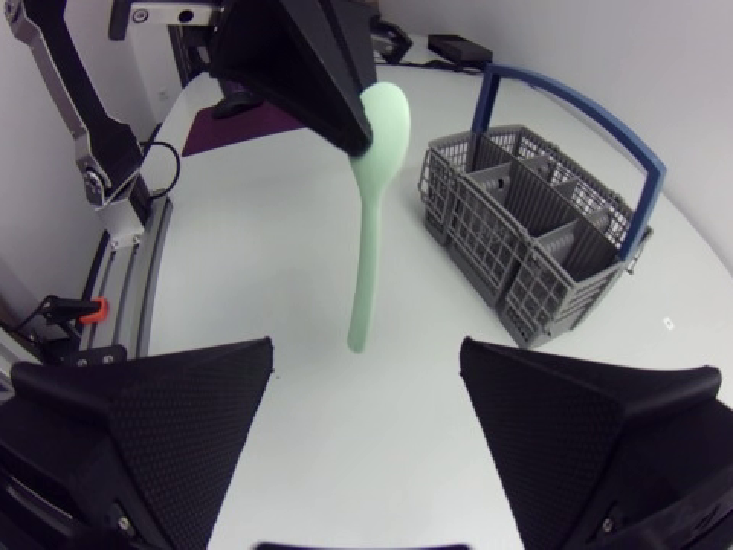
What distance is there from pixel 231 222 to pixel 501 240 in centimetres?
35.1

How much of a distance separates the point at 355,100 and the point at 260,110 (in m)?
0.70

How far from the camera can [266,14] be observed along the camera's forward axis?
101mm

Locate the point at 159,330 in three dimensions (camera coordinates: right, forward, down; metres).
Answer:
(-0.237, 0.345, 0.066)

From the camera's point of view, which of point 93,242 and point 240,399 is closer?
point 240,399

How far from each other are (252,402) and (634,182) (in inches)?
28.37

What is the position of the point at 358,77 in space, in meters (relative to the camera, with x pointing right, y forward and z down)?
(-0.003, 0.113, -0.072)

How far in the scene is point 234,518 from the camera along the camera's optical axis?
8.89 inches

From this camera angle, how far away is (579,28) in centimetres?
54.4

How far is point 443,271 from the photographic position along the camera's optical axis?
389 mm

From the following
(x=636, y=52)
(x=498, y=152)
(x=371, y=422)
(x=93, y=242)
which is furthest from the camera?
(x=93, y=242)

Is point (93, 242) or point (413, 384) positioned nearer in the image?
point (413, 384)

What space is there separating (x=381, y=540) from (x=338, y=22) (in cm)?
33.1

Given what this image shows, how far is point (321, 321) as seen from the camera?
35.1 centimetres

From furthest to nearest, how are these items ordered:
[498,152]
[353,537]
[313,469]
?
[498,152] → [313,469] → [353,537]

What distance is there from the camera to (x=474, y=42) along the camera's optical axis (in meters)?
0.98

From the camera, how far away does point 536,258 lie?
0.835 feet

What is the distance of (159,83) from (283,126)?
91.16 inches

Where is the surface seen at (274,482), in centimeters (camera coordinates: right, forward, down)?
(-7.8, 25.0, 17.6)

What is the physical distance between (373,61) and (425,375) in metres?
0.27

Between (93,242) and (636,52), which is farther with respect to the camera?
(93,242)

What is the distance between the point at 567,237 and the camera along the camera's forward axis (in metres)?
0.28

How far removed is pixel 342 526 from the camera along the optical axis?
8.90 inches
